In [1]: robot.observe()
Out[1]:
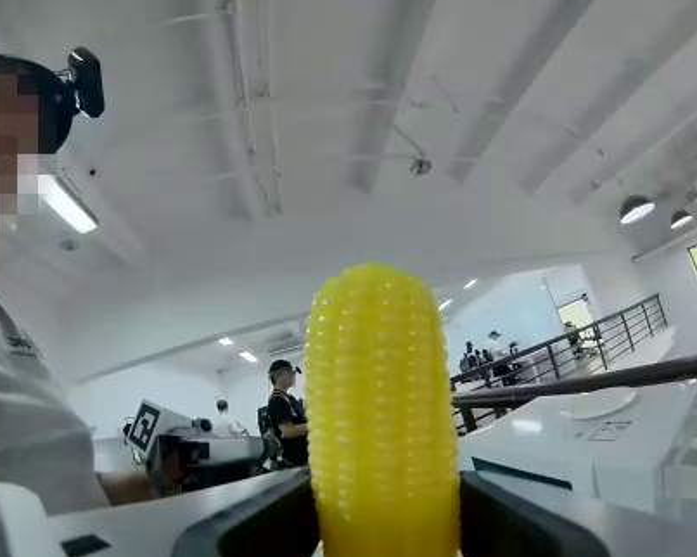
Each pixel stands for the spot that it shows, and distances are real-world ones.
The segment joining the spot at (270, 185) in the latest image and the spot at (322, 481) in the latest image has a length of 2.99 m.
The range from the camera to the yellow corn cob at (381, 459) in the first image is 0.06 m.
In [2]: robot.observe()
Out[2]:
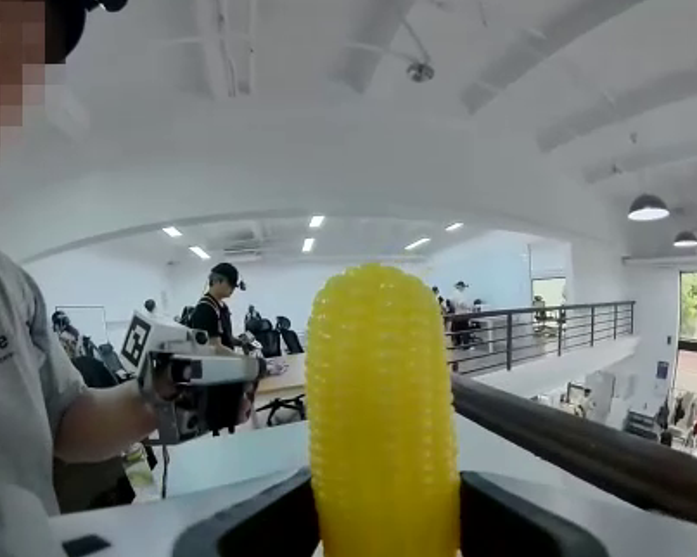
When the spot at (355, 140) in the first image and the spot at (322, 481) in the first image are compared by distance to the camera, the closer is the spot at (322, 481) in the first image.
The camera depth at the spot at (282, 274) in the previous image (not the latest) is 3.04 m.
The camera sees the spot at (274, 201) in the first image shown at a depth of 2.97 m.
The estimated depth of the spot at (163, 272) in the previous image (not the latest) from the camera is 2.92 m.
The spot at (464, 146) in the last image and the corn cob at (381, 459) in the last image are 3.84 m apart.
